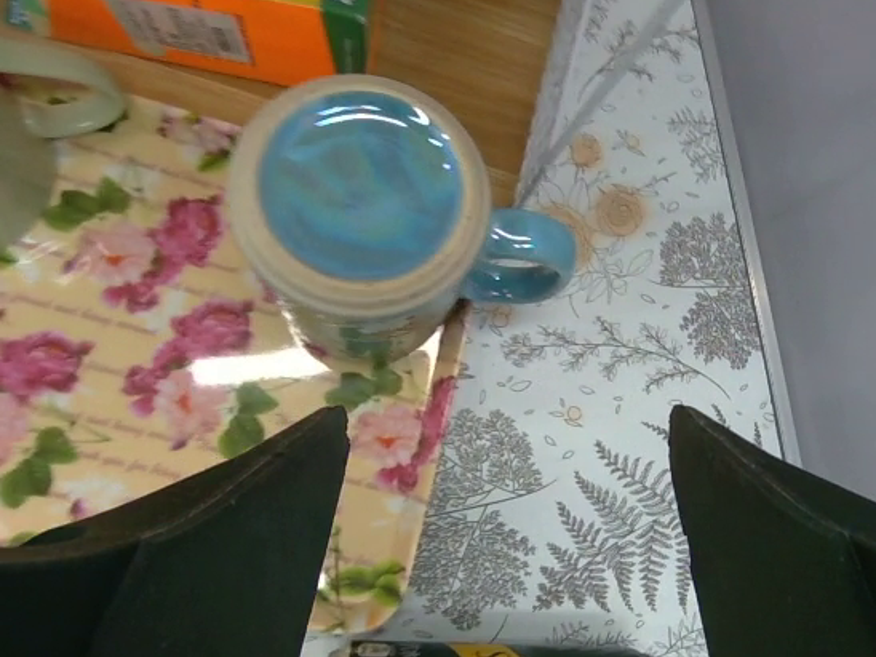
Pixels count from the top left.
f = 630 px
Gripper's leading side when heading for the mug at pixel 363,218, camera view: right or left? Left.
Suppose another picture is butted against this photo's left edge. Is the floral tray at pixel 151,358 nearer that shared border than the opposite edge? Yes.
